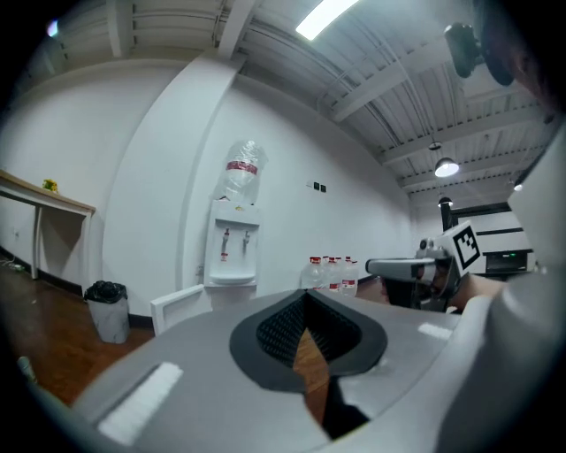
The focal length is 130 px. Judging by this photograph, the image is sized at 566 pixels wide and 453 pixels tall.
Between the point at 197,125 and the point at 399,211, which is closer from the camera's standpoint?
the point at 197,125

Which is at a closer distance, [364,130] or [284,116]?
[284,116]

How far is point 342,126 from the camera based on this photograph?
2.06 meters

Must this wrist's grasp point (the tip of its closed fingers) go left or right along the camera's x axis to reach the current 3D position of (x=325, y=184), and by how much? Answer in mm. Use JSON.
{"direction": "right", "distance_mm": 545}

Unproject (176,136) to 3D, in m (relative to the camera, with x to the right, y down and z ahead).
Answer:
(-0.765, -0.617, 0.679)

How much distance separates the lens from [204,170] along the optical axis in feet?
3.29

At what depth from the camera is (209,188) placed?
101.5 centimetres

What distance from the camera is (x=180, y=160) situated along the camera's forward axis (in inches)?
27.57

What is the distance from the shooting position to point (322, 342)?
7.3 cm

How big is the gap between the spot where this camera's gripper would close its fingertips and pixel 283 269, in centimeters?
124.7

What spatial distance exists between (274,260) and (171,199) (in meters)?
0.98

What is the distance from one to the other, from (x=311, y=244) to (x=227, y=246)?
1.03m

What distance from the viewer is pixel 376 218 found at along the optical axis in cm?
244.2

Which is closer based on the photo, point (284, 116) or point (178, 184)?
point (178, 184)

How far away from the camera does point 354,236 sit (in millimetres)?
1958

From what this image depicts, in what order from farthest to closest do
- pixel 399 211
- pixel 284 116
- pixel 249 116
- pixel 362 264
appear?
pixel 399 211
pixel 362 264
pixel 284 116
pixel 249 116

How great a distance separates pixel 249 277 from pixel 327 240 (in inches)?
47.66

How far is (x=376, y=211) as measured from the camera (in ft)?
8.12

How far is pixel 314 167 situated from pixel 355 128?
185.1cm

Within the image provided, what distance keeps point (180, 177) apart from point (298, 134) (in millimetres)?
1517

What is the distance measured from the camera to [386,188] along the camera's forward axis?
2.96 meters

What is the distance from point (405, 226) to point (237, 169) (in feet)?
17.69

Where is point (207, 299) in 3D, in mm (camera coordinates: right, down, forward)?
(-407, 394, 584)

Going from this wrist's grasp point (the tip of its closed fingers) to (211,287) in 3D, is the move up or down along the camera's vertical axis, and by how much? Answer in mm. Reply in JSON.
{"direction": "down", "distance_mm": 278}

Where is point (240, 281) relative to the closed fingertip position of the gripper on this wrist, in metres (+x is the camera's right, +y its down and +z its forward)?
(-0.248, 0.253, 0.546)

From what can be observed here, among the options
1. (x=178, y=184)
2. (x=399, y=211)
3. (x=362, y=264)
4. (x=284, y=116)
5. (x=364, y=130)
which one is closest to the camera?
(x=178, y=184)

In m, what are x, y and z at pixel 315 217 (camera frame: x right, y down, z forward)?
(0.359, -0.084, 1.568)
